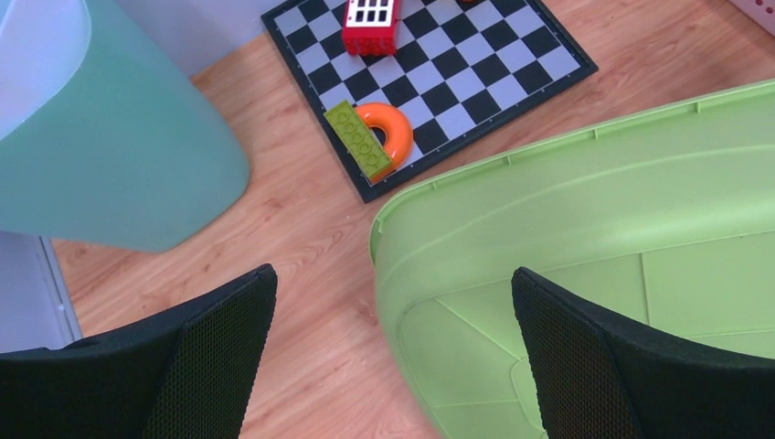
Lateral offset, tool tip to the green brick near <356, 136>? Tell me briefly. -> Roughly 0.047m left.
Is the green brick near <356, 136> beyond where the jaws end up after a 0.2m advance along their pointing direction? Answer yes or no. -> yes
